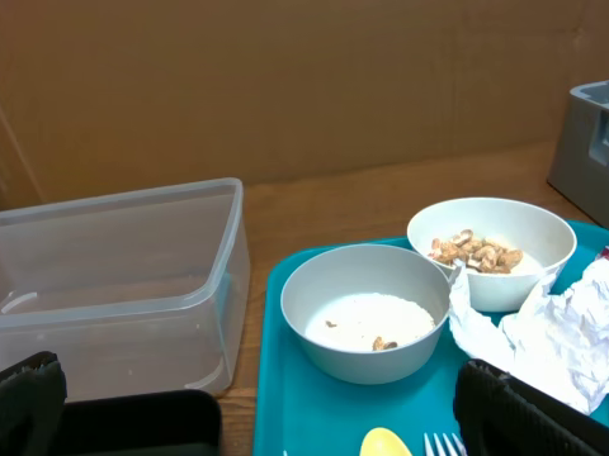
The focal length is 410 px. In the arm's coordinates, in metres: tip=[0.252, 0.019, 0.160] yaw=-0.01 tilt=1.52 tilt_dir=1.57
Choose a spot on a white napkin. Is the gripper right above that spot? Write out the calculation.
White napkin: at (555, 343)
Where the gripper would land: below the picture
Gap right in the picture ≈ 0.155 m
Gap up in the picture ≈ 0.113 m
Picture right, in the arm's axes = (cos(yaw), sin(yaw)) = (cos(-0.01), sin(-0.01)) = (1.000, -0.010)
Picture up, in the arm's axes = (-sin(yaw), cos(yaw)) = (0.010, 1.000)
Move = gap right * picture right + gap up * picture up = 0.155 * (1.000, -0.010) + 0.113 * (0.010, 1.000) = (0.156, 0.111) m
Target = tip + move = (0.252, 0.019) + (0.156, 0.111) = (0.408, 0.130) m
Length of the move = sqrt(0.156^2 + 0.111^2) = 0.191 m
Lined up (within 0.02 m)? 0.191 >= 0.02, so no
